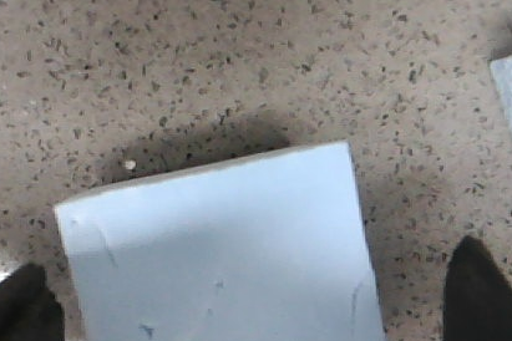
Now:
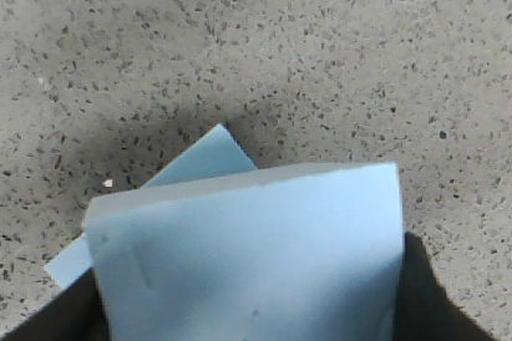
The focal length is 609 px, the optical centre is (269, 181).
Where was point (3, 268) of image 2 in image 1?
[415, 66]
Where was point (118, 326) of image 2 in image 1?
moved
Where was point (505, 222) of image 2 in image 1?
out of view
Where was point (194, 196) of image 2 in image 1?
moved
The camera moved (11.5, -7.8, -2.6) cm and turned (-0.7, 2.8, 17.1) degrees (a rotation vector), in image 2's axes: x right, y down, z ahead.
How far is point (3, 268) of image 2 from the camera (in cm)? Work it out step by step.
Same point in image 1: (415, 66)
Lens distortion: small
Without the rotation = (415, 66) rotated by (0.7, -2.8, -17.1) degrees = (344, 26)
Shift in x = 344 - 3 = 341 px
Pixels from centre = 344 - 269 = 75 px
Depth = (focal length × move right - pixels from centre × move ahead) / shift = (609 × 11.5 - 75 × (-2.6)) / 341 = (7003.5 - (-195)) / 341 = 7198.5 / 341 = 21.1 cm
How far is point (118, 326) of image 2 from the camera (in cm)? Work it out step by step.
Same point in image 1: it moved, so can't triangulate
Depth ≈ 10.6 cm
